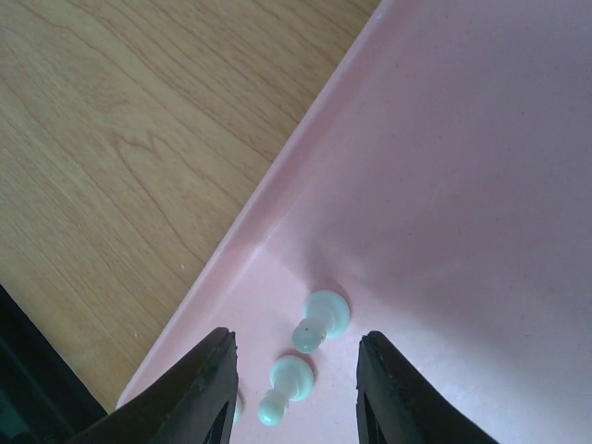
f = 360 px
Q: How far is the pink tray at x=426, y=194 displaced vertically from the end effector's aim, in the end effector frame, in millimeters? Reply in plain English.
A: On the wrist cam picture, the pink tray is away from where the fingers aim, vertically, by 34 mm up.
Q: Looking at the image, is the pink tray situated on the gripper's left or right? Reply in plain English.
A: The pink tray is positioned to the gripper's right.
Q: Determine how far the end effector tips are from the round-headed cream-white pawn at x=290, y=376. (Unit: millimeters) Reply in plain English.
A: Measured from the fingertips, the round-headed cream-white pawn at x=290, y=376 is 36 mm away.
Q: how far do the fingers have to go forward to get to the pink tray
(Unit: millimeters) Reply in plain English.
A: Along the gripper's pointing direction, the pink tray lies ahead of the fingertips by 24 mm.
